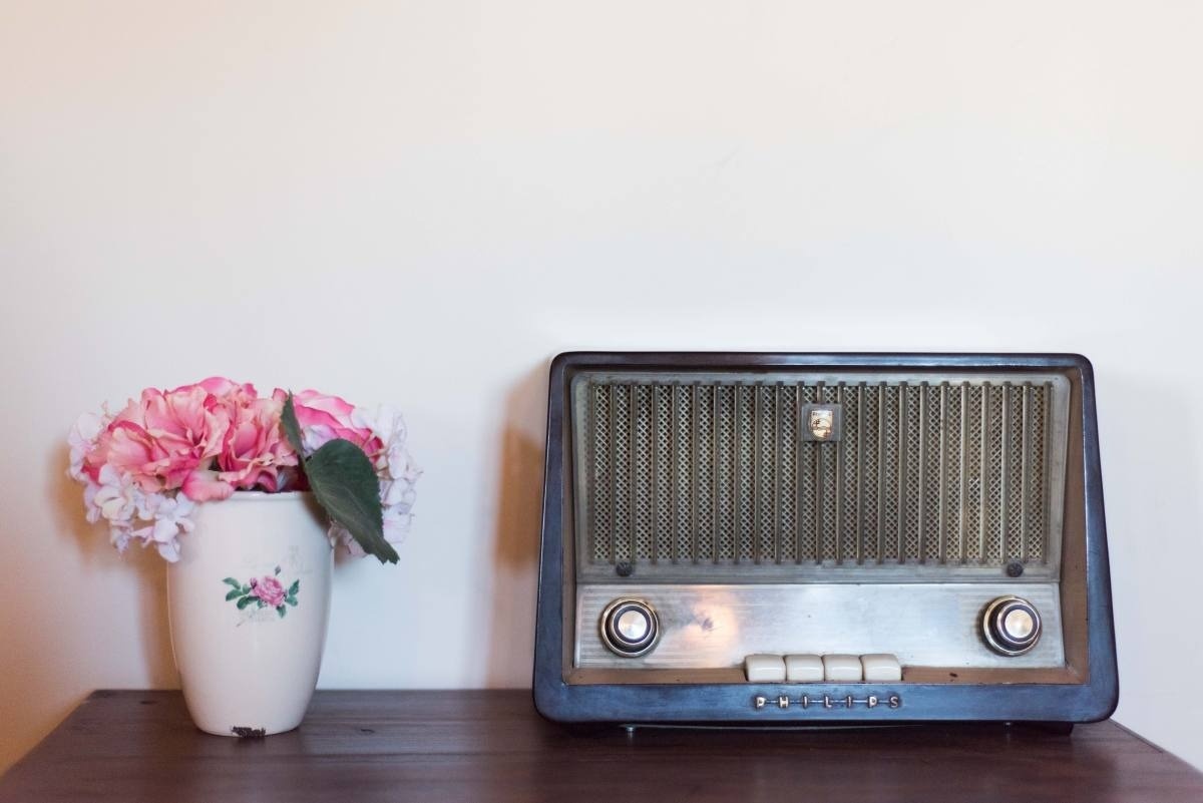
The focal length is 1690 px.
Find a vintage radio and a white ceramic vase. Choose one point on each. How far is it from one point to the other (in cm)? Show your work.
Vintage radio: pixel (823, 539), depth ~ 115.6 cm
White ceramic vase: pixel (252, 611), depth ~ 109.9 cm
Offset across the image ~ 38.1 cm
Depth offset = 115.6 - 109.9 = 5.7 cm
Distance = sqrt(offset across the image**2 + depth offset**2) = sqrt(38.1**2 + 5.7**2) = 38.5 cm
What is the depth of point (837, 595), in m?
1.150
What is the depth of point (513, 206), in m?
1.263
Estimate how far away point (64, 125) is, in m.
1.256
